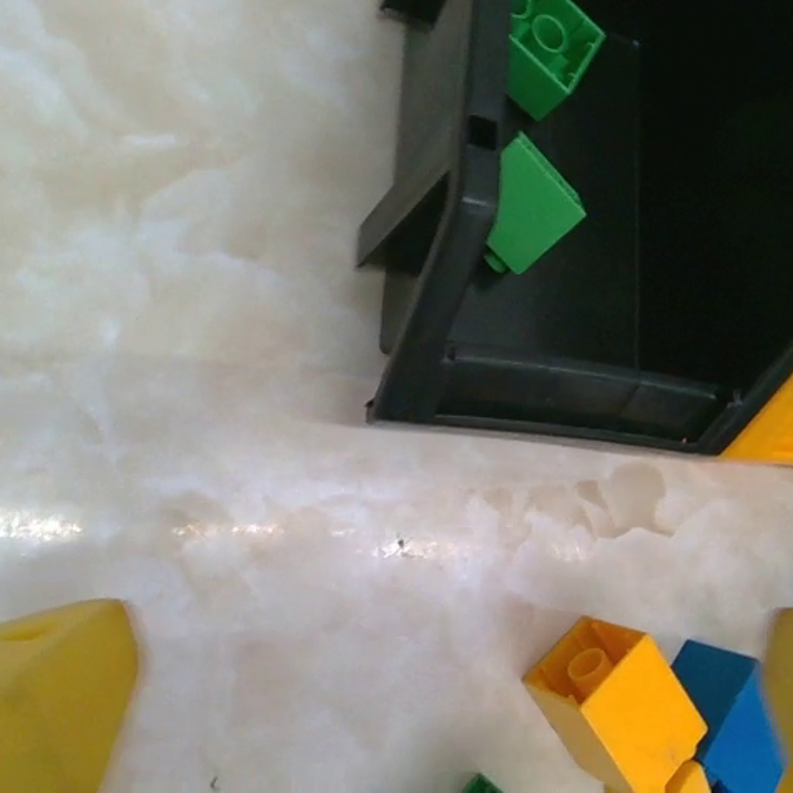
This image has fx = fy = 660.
The gripper is lined up with the blue brick at (738, 752) once it moves 91 millimetres to the right and 117 millimetres down.
In camera coordinates, the blue brick at (738, 752) has a depth of 203 millimetres.
Viewed through the wrist-mounted camera, the yellow brick at (605, 689) is displaced vertically from the gripper's boresight by 84 millimetres down.
The sideways and vertical offset from the gripper's axis to the green lego at (557, 40) is 36 millimetres to the right and 85 millimetres up.
The gripper's remaining advance to be level with the yellow brick at (605, 689) is 62 millimetres.
To center on the yellow brick at (605, 689), the arm must translate right.
